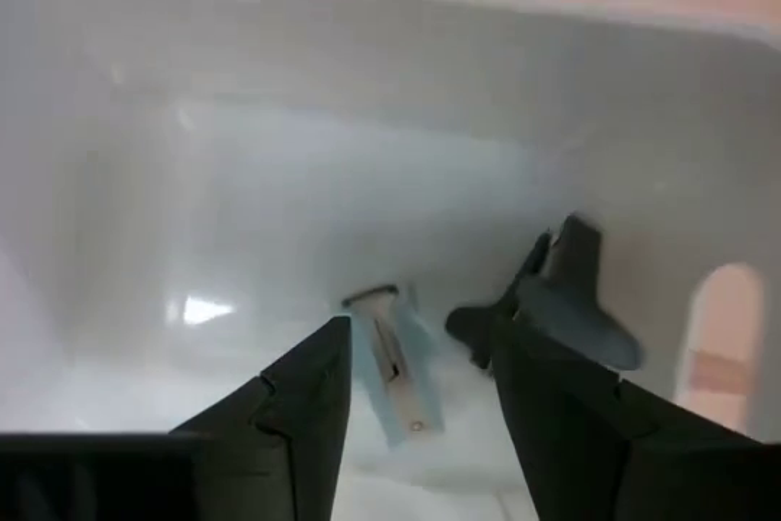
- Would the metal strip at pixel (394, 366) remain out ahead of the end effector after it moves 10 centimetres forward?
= nope
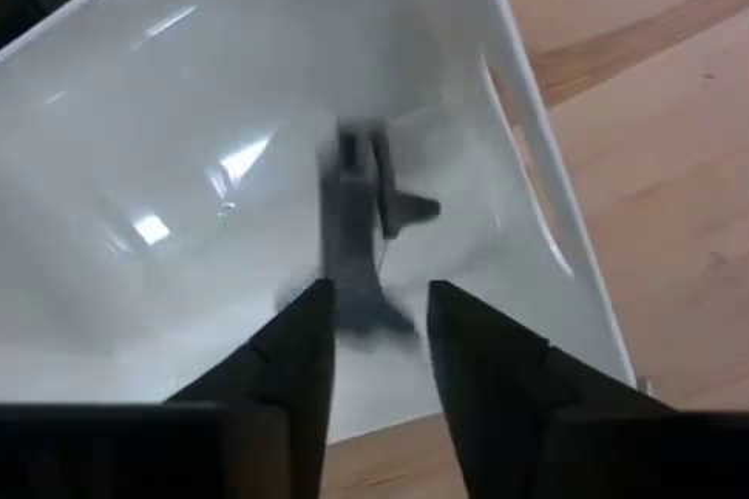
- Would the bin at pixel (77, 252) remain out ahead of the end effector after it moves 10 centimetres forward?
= nope
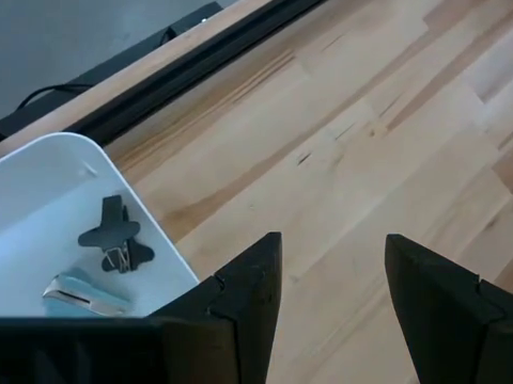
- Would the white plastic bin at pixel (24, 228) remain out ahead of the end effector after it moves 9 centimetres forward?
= yep
